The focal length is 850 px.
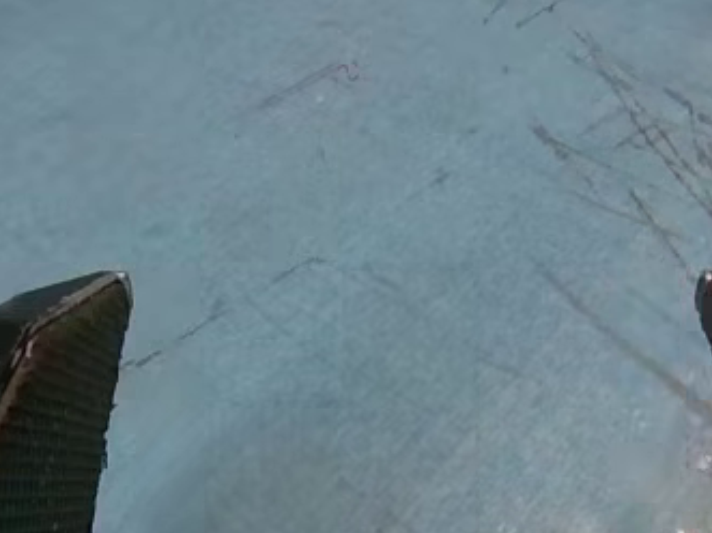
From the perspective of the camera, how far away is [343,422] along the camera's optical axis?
0.464 feet

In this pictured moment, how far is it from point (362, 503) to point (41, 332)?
0.066 metres

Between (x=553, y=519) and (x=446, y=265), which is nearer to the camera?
(x=553, y=519)

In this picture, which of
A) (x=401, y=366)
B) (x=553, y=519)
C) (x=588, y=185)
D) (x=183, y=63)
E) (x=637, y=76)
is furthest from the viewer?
(x=183, y=63)

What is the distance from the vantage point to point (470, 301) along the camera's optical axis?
157mm

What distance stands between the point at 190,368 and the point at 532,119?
0.317ft

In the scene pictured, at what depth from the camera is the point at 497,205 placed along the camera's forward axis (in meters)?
0.174

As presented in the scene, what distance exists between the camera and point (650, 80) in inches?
7.96

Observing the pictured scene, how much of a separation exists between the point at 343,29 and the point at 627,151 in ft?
0.291

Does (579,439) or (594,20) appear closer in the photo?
(579,439)

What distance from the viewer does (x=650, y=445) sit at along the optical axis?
0.132m

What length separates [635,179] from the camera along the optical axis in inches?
6.97

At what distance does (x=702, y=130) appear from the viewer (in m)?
0.187

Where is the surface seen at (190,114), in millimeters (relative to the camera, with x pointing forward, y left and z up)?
(211, 41, 38)

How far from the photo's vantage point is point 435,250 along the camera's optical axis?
6.58 inches

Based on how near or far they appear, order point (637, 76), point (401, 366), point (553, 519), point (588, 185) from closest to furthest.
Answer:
point (553, 519) < point (401, 366) < point (588, 185) < point (637, 76)

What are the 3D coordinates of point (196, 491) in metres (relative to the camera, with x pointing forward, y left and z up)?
(0.135, 0.025, -0.036)

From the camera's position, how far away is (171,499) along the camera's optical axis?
0.135m

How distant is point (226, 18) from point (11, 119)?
68 mm

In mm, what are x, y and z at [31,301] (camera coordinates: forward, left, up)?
(89, 34, -4)

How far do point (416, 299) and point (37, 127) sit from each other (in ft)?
0.382

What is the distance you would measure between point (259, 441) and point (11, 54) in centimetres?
16.4
